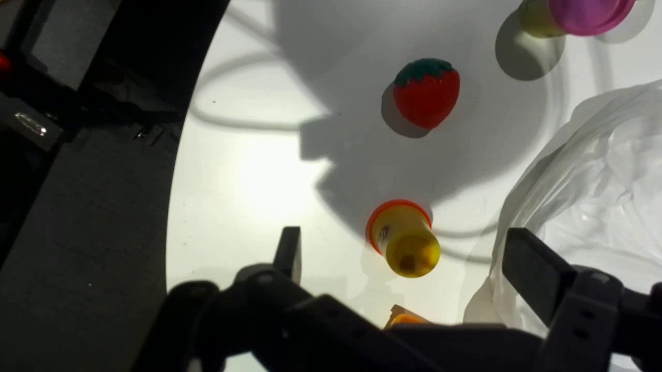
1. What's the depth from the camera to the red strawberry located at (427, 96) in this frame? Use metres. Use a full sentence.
The distance between the lens and the red strawberry located at (427, 96) is 0.255 metres.
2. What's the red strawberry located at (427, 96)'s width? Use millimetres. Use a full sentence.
For the red strawberry located at (427, 96), the width is 46 millimetres.
